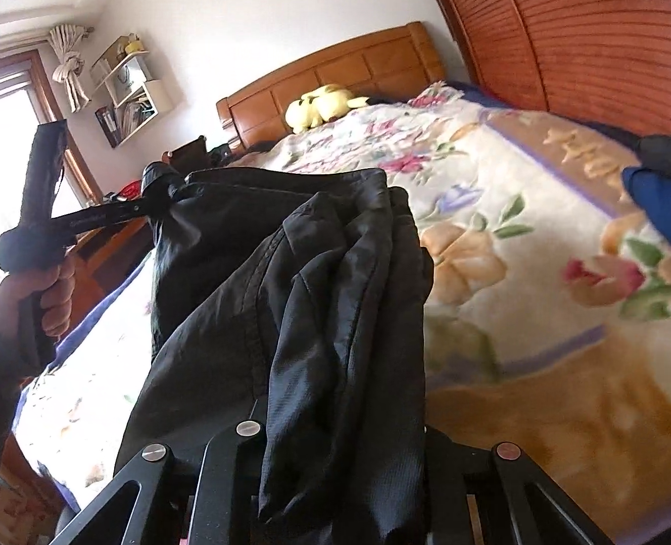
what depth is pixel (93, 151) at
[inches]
Roughly 64.0 in
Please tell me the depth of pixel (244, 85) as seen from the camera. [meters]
Roughly 1.764 m
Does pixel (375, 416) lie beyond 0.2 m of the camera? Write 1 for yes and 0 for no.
0
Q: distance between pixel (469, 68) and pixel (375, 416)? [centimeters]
Roughly 166.8 cm
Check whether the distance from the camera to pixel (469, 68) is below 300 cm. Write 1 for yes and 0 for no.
1
